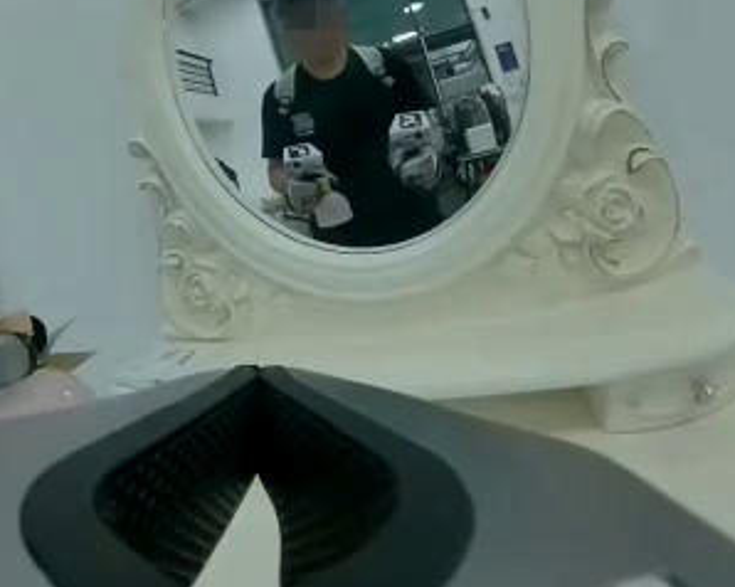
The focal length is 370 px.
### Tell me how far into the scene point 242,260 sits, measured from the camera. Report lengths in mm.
452

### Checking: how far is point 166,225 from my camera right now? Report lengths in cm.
45.6

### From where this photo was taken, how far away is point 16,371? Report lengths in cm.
13.4

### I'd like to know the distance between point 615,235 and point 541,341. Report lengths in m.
0.137

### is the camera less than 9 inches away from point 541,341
No

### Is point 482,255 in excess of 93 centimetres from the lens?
No

